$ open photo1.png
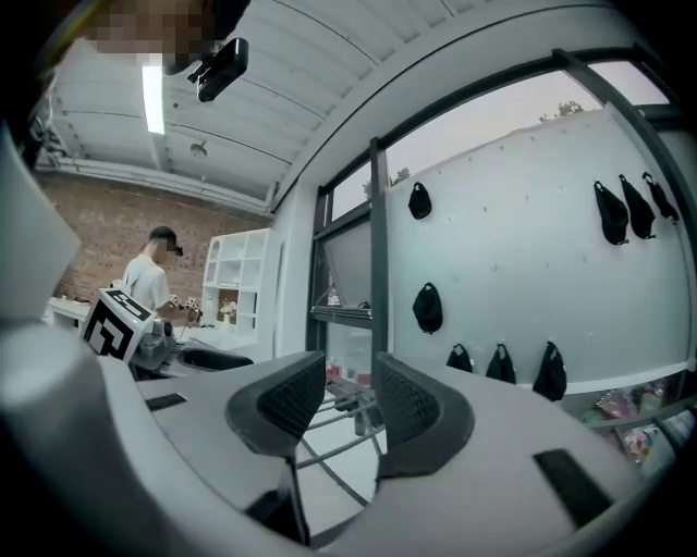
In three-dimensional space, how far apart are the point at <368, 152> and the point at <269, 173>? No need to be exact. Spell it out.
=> one hundred forty-six centimetres
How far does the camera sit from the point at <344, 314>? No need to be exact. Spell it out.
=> one hundred eighteen centimetres
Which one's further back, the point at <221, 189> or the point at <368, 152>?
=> the point at <221, 189>
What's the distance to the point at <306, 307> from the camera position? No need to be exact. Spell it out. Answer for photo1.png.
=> one hundred sixty-one centimetres
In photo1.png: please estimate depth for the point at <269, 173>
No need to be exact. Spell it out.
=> one hundred ninety-eight centimetres
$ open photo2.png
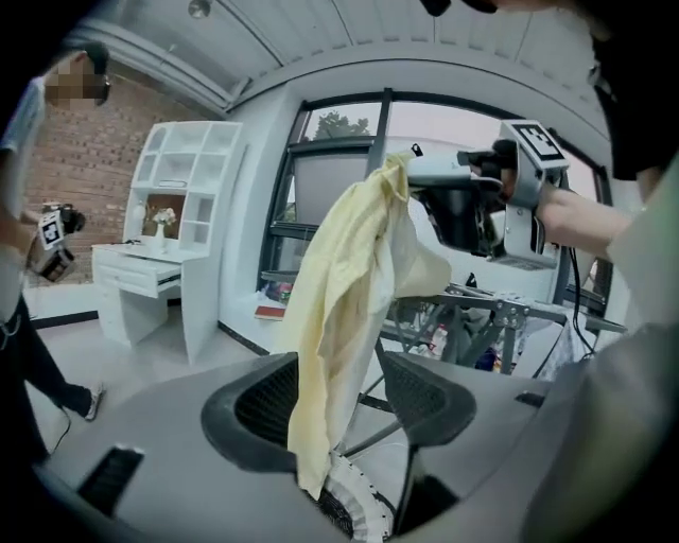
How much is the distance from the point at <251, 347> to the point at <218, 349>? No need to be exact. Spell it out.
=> twenty-eight centimetres
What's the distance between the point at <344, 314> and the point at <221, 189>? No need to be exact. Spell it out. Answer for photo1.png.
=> two hundred twenty-two centimetres
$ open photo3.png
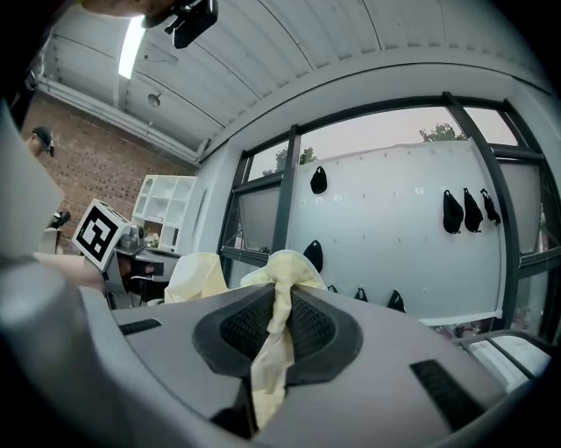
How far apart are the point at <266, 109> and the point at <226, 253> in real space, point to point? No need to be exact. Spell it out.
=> one hundred sixty-nine centimetres
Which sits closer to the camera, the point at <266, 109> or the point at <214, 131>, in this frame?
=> the point at <266, 109>
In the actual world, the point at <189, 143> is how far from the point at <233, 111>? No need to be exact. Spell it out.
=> one hundred twenty-six centimetres
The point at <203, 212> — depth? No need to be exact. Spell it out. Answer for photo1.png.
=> one hundred eighty-six centimetres
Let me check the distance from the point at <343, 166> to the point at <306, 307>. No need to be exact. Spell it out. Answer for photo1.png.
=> one hundred fifty-two centimetres
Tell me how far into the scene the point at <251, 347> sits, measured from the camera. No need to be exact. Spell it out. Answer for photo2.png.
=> one hundred fifteen centimetres
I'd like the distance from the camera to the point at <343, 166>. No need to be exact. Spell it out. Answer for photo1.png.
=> one hundred fifty-nine centimetres
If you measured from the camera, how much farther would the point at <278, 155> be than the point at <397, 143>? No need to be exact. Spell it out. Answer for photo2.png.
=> twenty centimetres
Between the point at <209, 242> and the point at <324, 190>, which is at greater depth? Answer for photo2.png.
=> the point at <324, 190>
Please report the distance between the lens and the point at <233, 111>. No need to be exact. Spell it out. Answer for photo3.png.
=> one hundred fifty centimetres
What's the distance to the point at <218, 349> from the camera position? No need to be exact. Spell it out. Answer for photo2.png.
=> one hundred three centimetres
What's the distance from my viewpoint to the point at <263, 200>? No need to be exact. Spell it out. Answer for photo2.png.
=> one hundred twenty-seven centimetres
